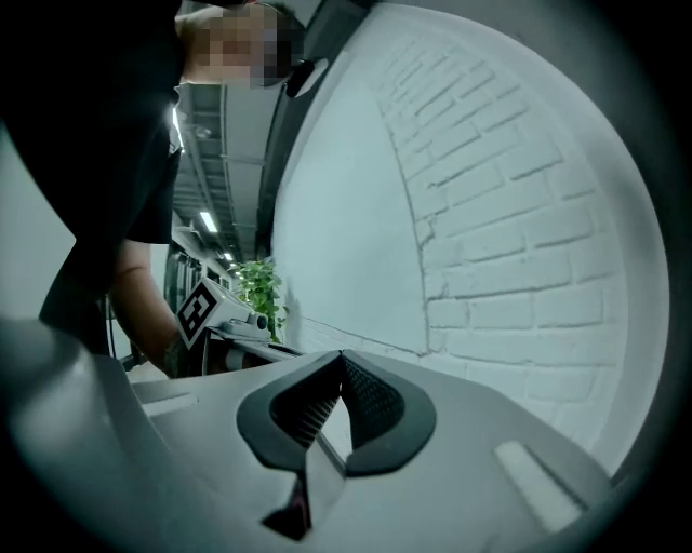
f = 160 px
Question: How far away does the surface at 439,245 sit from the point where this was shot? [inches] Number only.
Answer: 13.2

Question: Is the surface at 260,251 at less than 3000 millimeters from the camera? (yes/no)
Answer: No

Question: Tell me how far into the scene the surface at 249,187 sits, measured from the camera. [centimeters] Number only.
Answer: 198.4

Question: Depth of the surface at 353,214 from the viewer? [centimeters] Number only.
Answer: 61.4

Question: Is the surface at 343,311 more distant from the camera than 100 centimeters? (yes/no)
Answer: No

